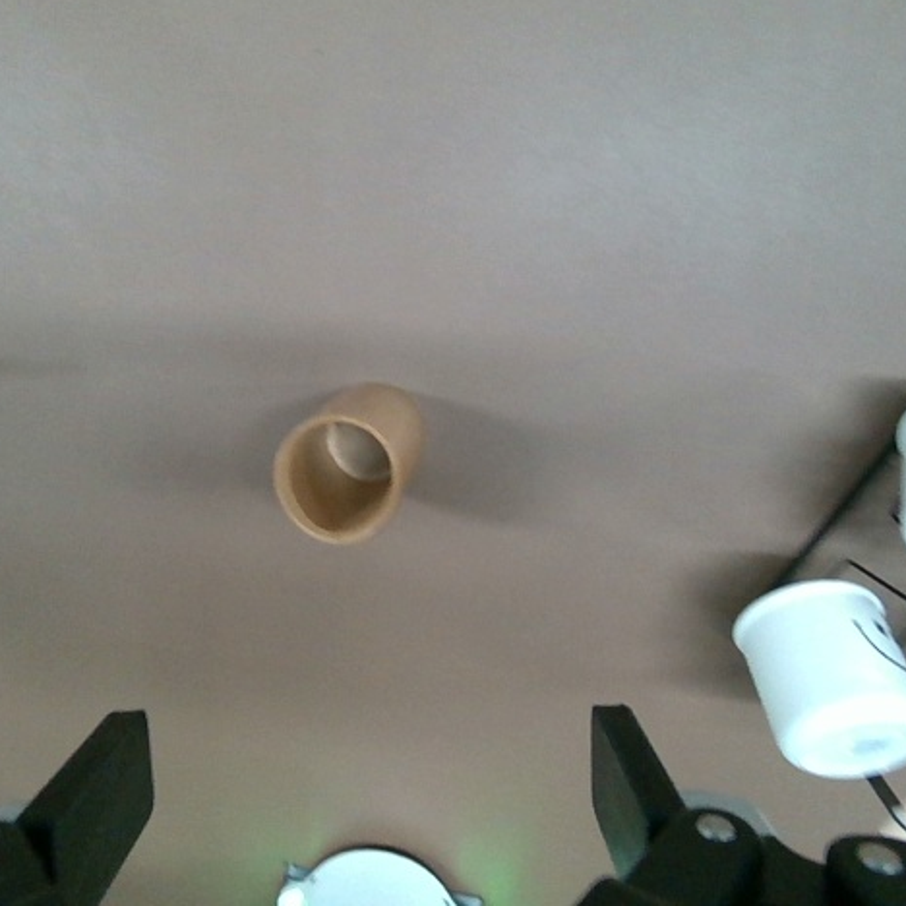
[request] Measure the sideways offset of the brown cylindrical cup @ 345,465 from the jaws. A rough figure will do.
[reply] Best guess: 2 inches to the left.
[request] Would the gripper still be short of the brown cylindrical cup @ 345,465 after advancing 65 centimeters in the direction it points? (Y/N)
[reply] N.
